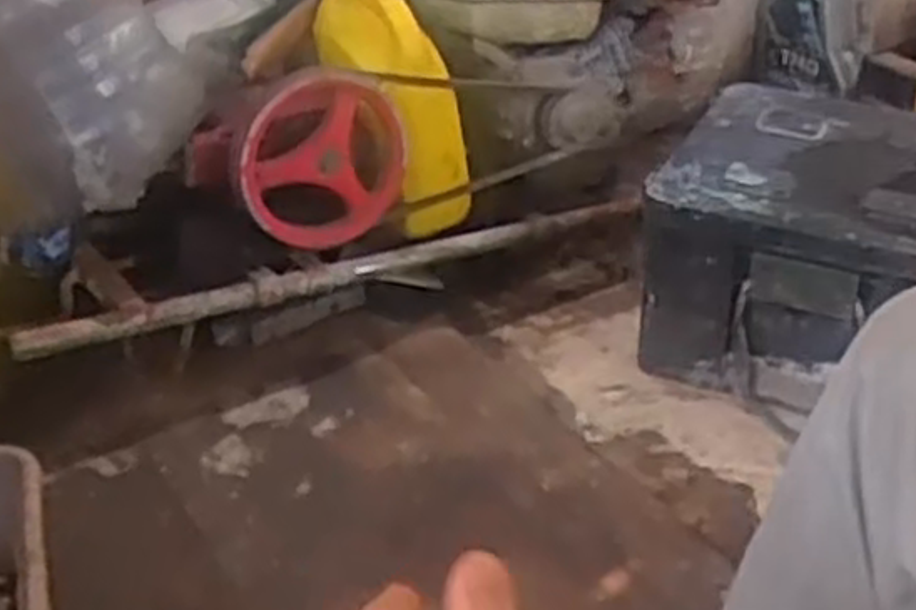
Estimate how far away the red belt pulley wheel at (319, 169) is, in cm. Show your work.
Endpoints: (318, 68), (318, 252)
Physical size ≈ 19.7 cm
Size in the image = 252 - 68 = 184 px
Focal length ≈ 1170 px
Depth = focal length × physical size / size in the image = 1170 × 19.7 / 184 = 125.3 cm
